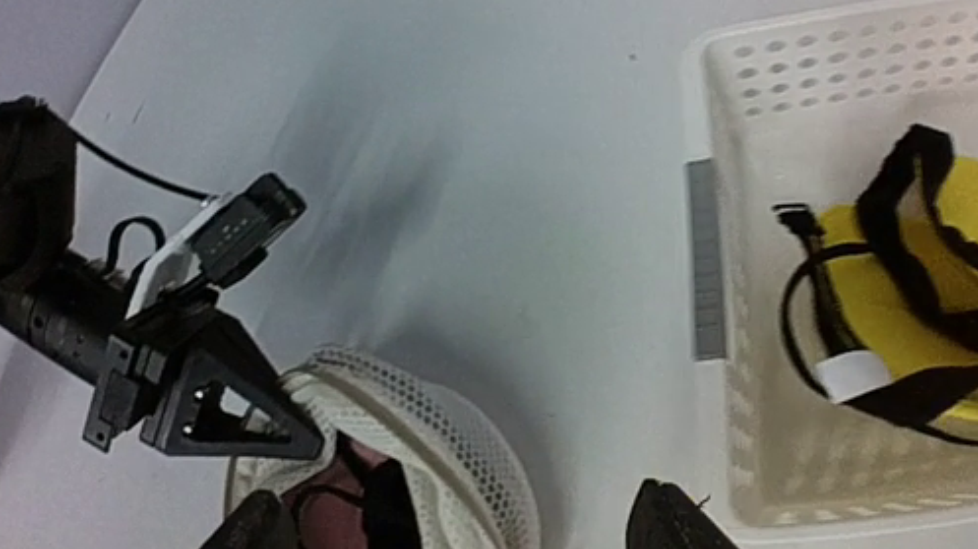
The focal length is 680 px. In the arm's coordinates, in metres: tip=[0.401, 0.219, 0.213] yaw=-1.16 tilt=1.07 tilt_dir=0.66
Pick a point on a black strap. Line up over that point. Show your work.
Black strap: at (921, 156)
Spot straight below the gripper: (674, 535)
Gap right in the image ≈ 0.143 m
Gap up in the image ≈ 0.135 m
Image right, in the arm's axes = (cos(yaw), sin(yaw)) = (cos(-1.16), sin(-1.16)) = (0.399, -0.917)
Image up, in the arm's axes = (-sin(yaw), cos(yaw)) = (0.917, 0.399)
Move = gap right × image right + gap up × image up = 0.143 × (0.399, -0.917) + 0.135 × (0.917, 0.399) = (0.181, -0.077) m
Target = tip + move = (0.401, 0.219) + (0.181, -0.077) = (0.582, 0.142) m
Length of the move = √(0.181² + (-0.077)²) = 0.197 m
Lined up before moving (within 0.02 m)? 0.197 ≥ 0.02, so no
